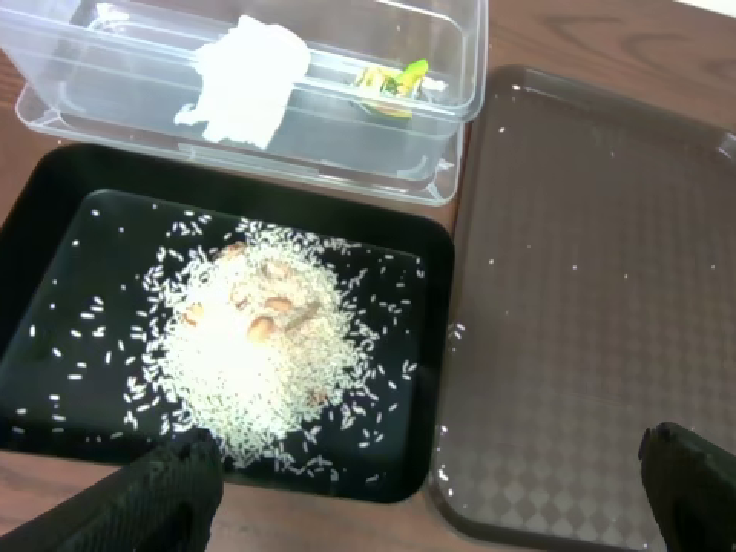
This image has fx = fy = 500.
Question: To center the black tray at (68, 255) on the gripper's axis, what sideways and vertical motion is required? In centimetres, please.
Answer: Left 23.7 cm, then down 5.8 cm.

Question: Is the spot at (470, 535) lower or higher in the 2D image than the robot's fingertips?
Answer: Lower.

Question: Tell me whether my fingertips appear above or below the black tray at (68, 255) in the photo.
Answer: Below.

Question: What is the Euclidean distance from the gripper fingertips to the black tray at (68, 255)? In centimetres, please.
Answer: 33.2 cm.

